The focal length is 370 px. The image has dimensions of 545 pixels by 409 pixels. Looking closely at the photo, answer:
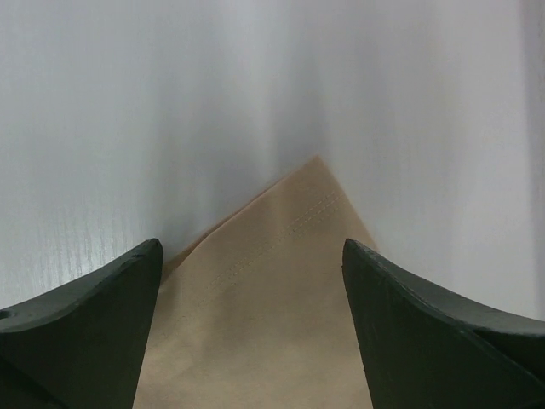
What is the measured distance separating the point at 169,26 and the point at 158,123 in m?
0.040

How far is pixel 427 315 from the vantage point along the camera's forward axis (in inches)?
3.08

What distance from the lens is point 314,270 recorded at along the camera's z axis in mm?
165

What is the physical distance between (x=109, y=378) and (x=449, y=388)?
80 mm

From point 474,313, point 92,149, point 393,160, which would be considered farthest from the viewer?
point 393,160

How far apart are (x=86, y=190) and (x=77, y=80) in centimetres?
4.5

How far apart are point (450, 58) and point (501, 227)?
8.3 cm

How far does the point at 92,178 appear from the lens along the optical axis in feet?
0.483

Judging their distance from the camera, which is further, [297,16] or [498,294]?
[498,294]

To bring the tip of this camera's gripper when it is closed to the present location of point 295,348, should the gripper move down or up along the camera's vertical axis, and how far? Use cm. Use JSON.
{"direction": "down", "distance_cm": 4.7}

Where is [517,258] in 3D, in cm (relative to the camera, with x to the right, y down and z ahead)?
(11.8, 2.6, 18.2)

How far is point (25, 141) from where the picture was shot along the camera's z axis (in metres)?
0.142

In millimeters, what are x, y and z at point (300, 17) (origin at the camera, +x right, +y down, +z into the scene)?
(12, -80, 158)

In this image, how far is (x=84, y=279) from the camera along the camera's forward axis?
0.321 feet

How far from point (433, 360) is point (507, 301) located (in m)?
0.135

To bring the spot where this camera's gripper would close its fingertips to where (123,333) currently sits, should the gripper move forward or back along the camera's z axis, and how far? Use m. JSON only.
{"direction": "back", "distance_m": 0.046}

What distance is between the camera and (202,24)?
0.152 meters

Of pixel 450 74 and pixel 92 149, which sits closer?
pixel 92 149

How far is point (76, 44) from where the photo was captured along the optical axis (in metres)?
0.144

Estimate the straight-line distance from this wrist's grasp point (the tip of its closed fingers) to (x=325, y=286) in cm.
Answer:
4.1

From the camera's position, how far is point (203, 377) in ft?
0.521

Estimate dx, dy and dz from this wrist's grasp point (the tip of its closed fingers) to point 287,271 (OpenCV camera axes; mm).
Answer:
(15, 12, 13)

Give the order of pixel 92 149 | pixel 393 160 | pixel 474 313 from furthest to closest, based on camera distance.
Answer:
pixel 393 160
pixel 92 149
pixel 474 313

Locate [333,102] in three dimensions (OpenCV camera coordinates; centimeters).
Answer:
(2.7, -4.5, 16.3)

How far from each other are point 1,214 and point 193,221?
3.02 inches

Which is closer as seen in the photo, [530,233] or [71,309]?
[71,309]

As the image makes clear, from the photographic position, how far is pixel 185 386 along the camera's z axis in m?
0.158
